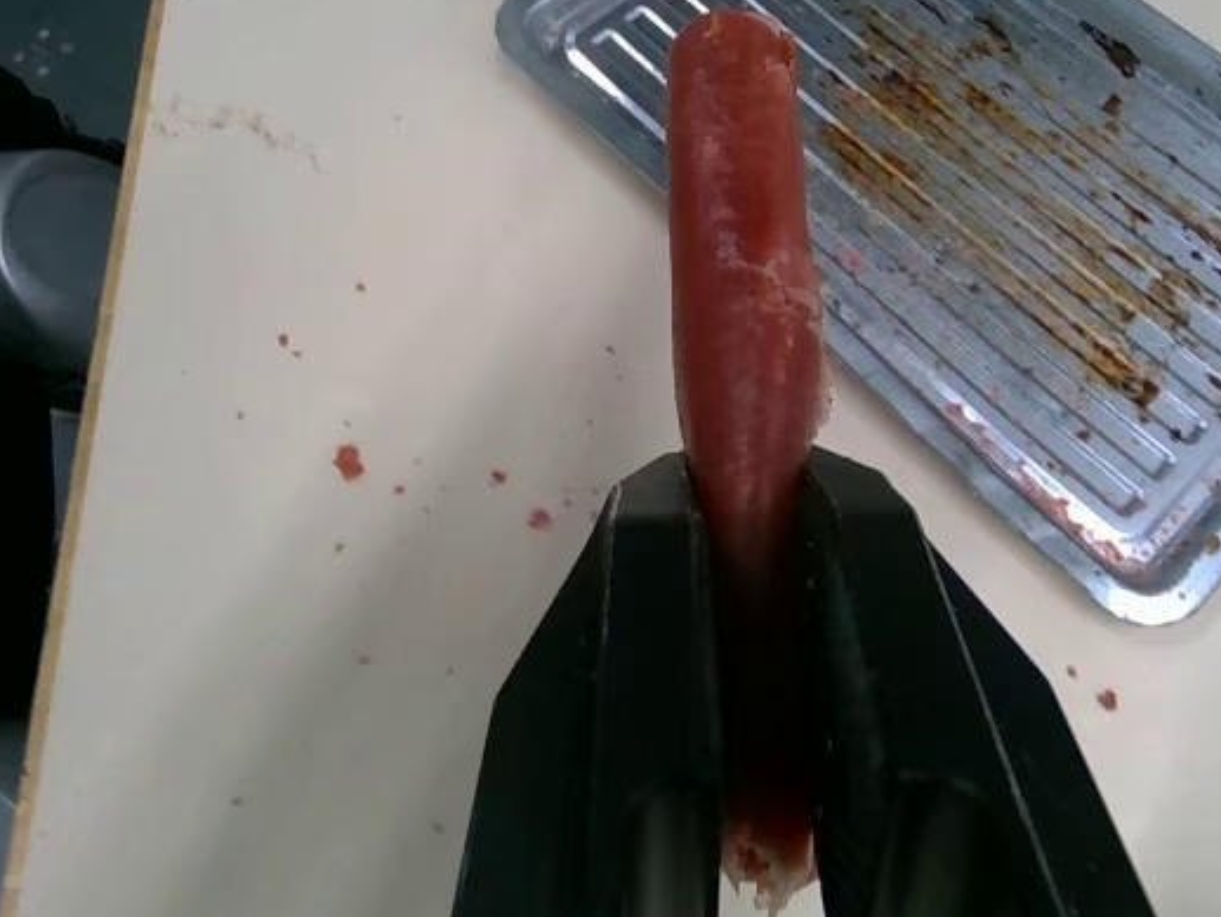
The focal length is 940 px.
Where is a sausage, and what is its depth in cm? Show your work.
Position in the image: (743, 258)
Endpoints: (727, 10), (783, 904)
Apparent size = √((783 - 727)² + (904 - 10)²) = 896 px
True size ≈ 9.0 cm
Distance = focal length × true size / apparent size = 940 × 9.0 / 896 = 9.4 cm
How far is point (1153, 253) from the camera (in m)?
0.23
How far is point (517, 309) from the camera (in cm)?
23.0
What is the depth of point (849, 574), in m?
0.07
